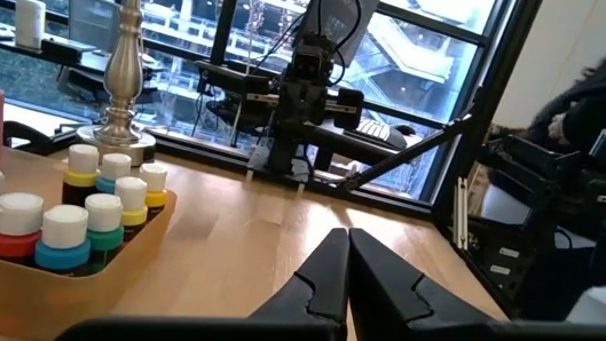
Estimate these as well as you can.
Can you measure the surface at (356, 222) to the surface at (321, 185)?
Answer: I get 12.7 centimetres.
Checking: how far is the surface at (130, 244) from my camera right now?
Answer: It's 31.4 centimetres away.
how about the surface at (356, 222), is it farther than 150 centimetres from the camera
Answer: No.
